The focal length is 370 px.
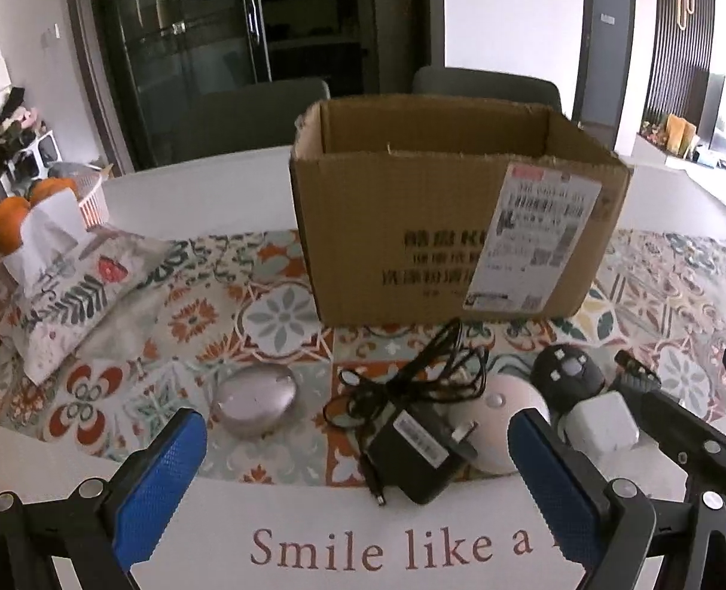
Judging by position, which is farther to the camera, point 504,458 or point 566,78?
point 566,78

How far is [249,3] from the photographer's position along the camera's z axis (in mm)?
1085

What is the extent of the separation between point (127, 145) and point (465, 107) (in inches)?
71.44

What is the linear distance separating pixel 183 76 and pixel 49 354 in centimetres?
155.9

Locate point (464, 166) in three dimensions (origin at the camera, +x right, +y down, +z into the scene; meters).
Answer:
(0.060, -0.076, 0.203)

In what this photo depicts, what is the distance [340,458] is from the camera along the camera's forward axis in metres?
0.228

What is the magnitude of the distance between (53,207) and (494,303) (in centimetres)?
44.0

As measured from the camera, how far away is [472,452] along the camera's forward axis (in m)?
0.193

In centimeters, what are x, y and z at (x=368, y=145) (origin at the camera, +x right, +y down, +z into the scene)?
(0.6, -14.5, 33.6)

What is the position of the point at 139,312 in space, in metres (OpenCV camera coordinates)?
(-0.238, 0.016, 0.340)

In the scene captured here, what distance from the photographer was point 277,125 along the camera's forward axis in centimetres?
66.7

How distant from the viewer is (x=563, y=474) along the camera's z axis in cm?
7.2

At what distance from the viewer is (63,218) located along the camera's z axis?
0.952 ft

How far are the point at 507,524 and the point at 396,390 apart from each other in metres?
0.115

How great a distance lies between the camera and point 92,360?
0.294 m

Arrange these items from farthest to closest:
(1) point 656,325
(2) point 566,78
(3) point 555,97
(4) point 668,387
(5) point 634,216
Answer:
1. (2) point 566,78
2. (3) point 555,97
3. (5) point 634,216
4. (1) point 656,325
5. (4) point 668,387

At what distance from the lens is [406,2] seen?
1190 mm

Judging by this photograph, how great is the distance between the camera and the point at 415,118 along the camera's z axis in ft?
1.036

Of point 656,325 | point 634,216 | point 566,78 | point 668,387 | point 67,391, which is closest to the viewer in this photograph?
point 668,387

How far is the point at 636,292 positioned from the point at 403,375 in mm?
298

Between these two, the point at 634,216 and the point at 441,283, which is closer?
the point at 441,283

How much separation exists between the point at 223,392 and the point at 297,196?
14.1 cm

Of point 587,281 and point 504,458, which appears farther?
point 587,281
